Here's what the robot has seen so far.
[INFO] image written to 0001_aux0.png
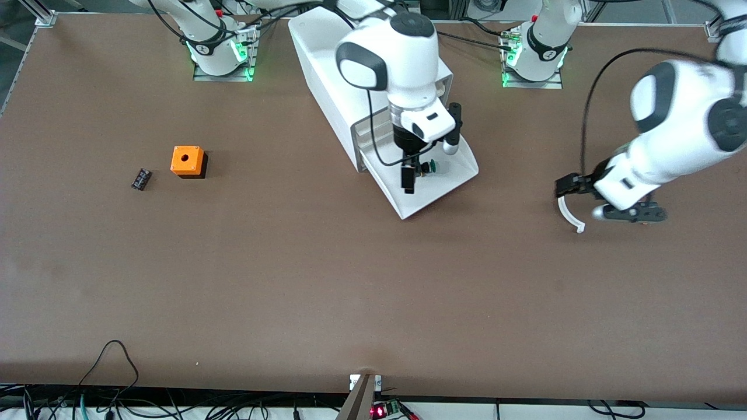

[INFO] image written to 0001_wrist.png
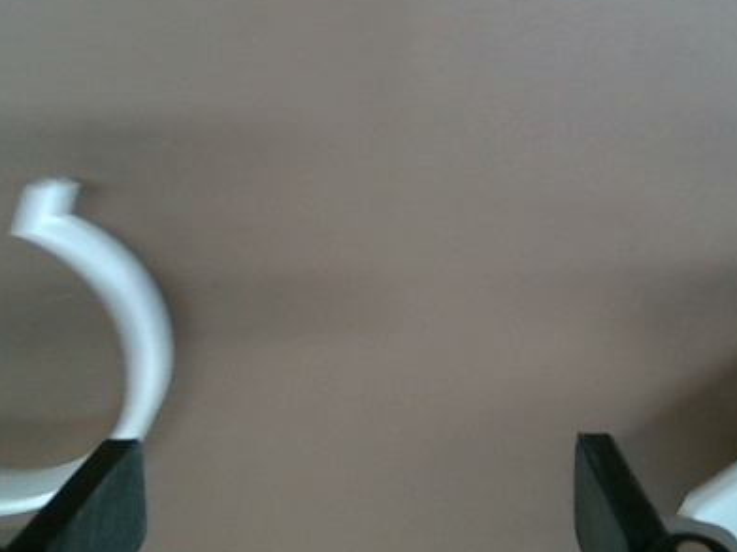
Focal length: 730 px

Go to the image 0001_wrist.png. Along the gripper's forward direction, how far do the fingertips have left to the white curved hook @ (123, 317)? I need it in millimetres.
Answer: 215 mm
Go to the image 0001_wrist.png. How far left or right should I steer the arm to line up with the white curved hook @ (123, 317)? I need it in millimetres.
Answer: 140 mm to the left
